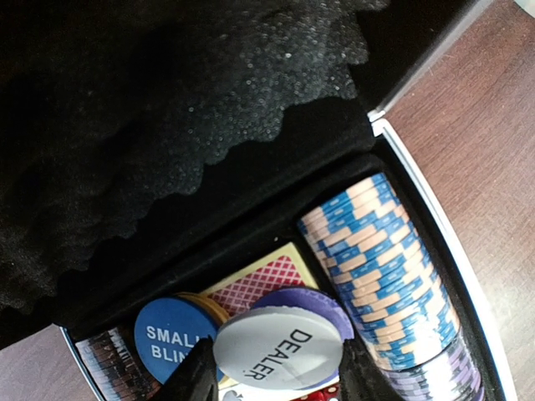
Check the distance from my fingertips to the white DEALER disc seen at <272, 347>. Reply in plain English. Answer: The distance from the fingertips to the white DEALER disc seen at <272, 347> is 0.006 m.
